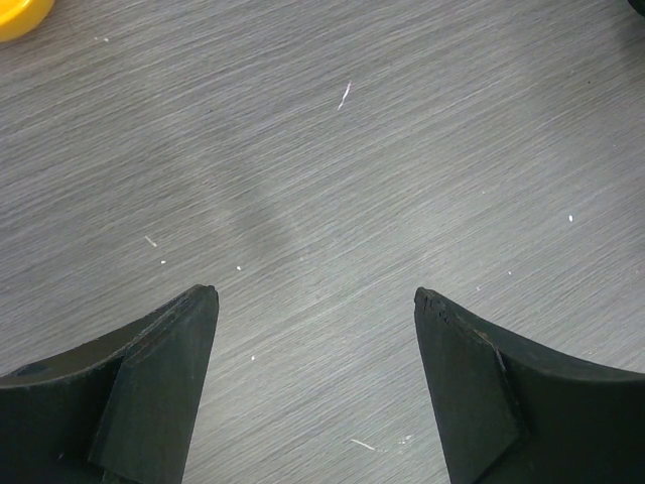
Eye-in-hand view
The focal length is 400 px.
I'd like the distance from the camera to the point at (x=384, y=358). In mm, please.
338 millimetres
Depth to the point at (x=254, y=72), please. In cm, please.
29.7 centimetres
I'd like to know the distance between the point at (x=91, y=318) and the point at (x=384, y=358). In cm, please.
23.2 centimetres
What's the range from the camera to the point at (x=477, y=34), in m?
0.333 metres
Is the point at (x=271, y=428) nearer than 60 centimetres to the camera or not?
Yes
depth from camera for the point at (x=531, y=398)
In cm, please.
6.7 centimetres
